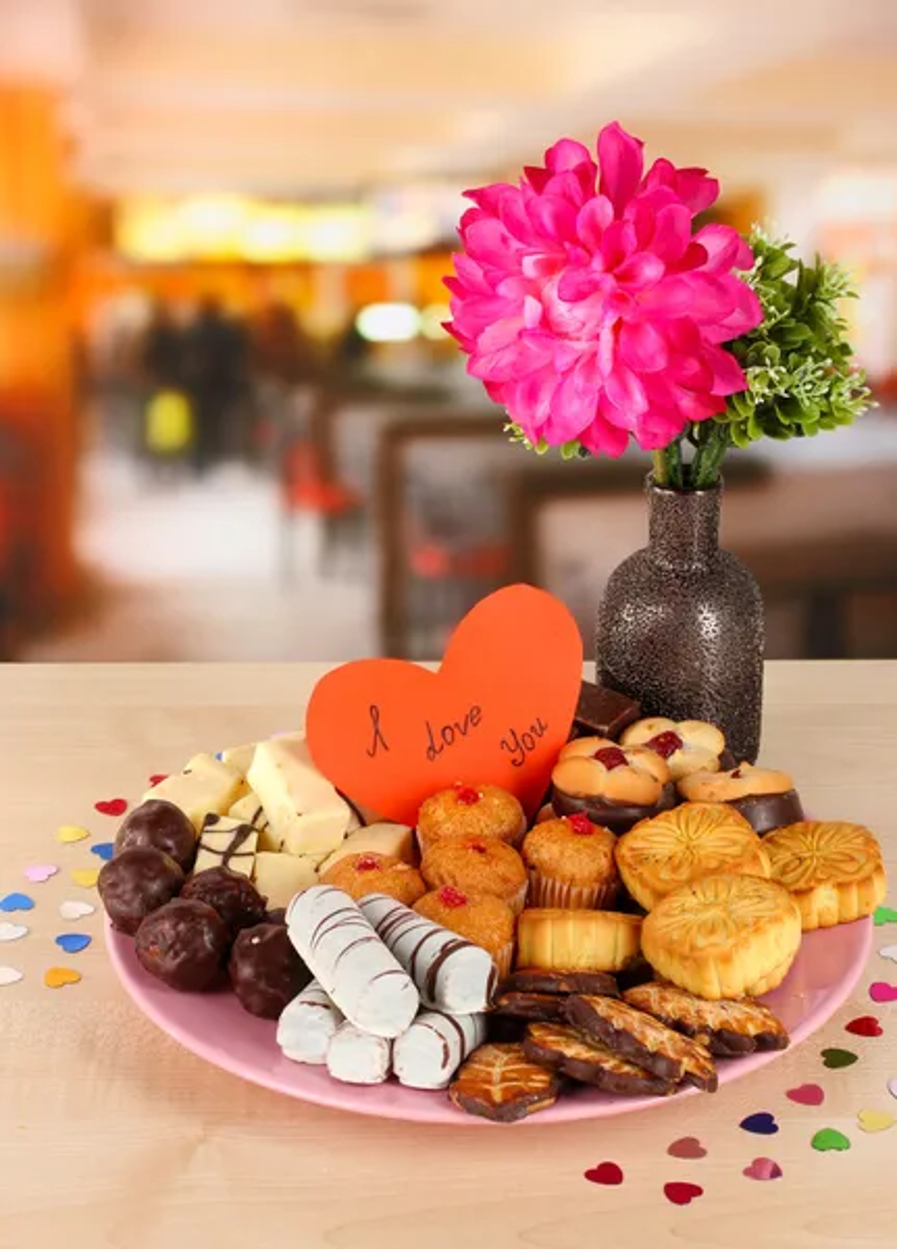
Question: What's the camera depth reading for the chocolate-topped biscuit at x=710, y=1018?
Answer: Maybe 95 centimeters.

Question: If I'm looking through this camera, how far away is the mooncake-style pastry at x=725, y=935?
Answer: It's about 96 centimeters away.

Question: What's the z-distance of the pink plate at x=313, y=1083 from the camera?
Answer: I'd say 94 centimeters.

Question: How far does the red heart-shaped card at x=454, y=710 lie from the point of view of this shot?
Answer: It's roughly 112 centimeters from the lens.

Question: Looking at this photo, what's the depth of the surface at x=579, y=735?
Answer: The surface at x=579, y=735 sits about 116 centimeters away.

Question: Please report how much more distance separates the camera from the surface at x=846, y=696 than from the surface at x=38, y=1046.
Answer: Around 38 centimeters, I think.

Question: Compute the depth of the dark ceramic vase at x=687, y=623 in camera coordinates.
Answer: The camera is 117 centimeters from the dark ceramic vase at x=687, y=623.

Question: what's the real distance the pink plate at x=313, y=1083 to the mooncake-style pastry at x=725, y=935
Answer: 16 centimeters

